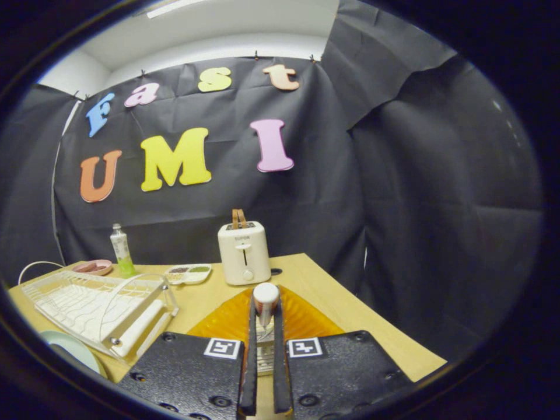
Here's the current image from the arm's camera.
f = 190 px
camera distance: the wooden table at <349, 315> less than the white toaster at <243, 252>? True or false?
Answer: True
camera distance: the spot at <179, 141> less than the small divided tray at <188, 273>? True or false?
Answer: False
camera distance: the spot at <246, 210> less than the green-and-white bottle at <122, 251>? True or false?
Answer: False
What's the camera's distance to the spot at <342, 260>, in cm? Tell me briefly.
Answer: In camera coordinates, the spot at <342, 260> has a depth of 84.4 cm.
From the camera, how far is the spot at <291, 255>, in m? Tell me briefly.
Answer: Seen from the camera, the spot at <291, 255> lies at a depth of 0.658 m.
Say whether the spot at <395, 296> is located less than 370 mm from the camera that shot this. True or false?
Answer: False
